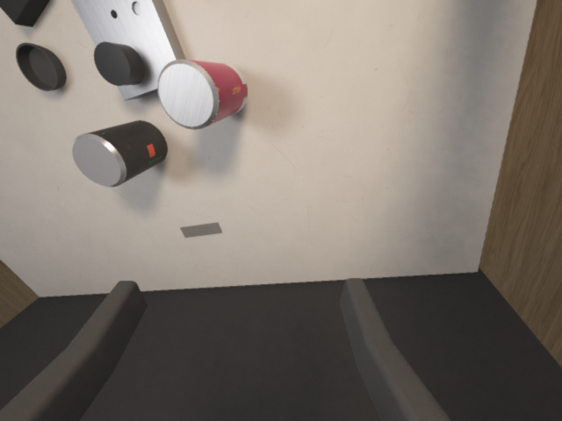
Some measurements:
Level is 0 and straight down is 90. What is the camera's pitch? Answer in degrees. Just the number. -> 59
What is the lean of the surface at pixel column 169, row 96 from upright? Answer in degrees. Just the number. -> 90
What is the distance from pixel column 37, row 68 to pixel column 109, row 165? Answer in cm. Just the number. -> 22.8
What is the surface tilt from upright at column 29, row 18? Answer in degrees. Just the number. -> 0
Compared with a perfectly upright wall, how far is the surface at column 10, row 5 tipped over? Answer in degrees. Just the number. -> 90
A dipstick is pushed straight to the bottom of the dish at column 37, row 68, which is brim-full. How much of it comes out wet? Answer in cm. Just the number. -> 1.4
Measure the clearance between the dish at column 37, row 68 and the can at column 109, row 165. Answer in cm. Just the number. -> 10.6
